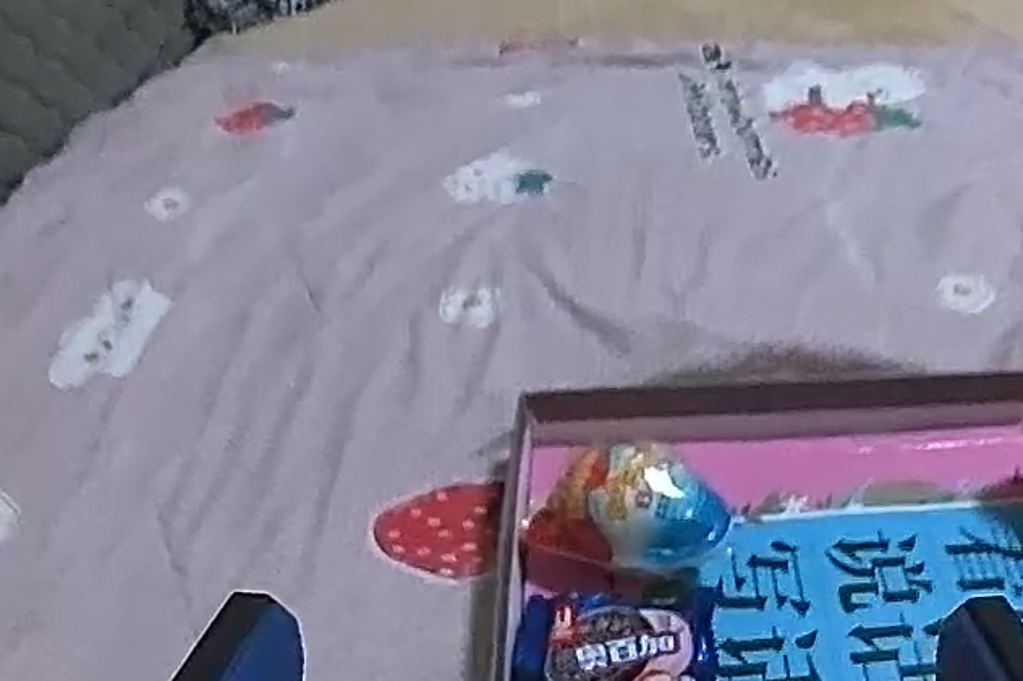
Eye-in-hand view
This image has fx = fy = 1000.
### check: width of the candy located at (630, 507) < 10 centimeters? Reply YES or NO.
YES

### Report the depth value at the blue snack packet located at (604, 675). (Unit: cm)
The z-distance from the camera to the blue snack packet located at (604, 675) is 32.2 centimeters.

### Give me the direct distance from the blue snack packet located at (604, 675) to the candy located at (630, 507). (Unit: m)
The blue snack packet located at (604, 675) and the candy located at (630, 507) sit about 0.067 meters from each other.

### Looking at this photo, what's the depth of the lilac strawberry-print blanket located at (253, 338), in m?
Looking through the camera, the lilac strawberry-print blanket located at (253, 338) is about 0.510 meters away.

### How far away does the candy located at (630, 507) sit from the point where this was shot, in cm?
The distance between the lens and the candy located at (630, 507) is 36.4 centimeters.

